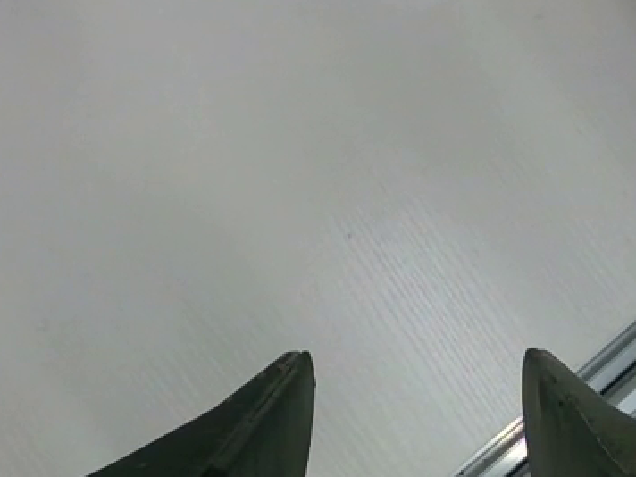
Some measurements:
Operator: camera to the spot at x=238, y=240 distance pls
Answer in millimetres. Just the number.
Robot: 339
Operator: camera to the spot at x=224, y=458 distance pls
Answer in millimetres. Just the number.
Robot: 89
Operator: camera to the spot at x=499, y=122 distance pls
Answer in millimetres. Just the number.
Robot: 379
Operator: camera to the spot at x=117, y=251 distance pls
Answer in millimetres. Just the number.
Robot: 328
Operator: camera to the spot at x=149, y=8 distance pls
Answer in millimetres. Just the number.
Robot: 355
Operator: camera to the spot at x=324, y=297 distance pls
Answer in millimetres. Just the number.
Robot: 340
Operator: From the viewpoint of this shot, is the spot at x=463, y=363 under 900 millimeters away? True or false?
Robot: True.
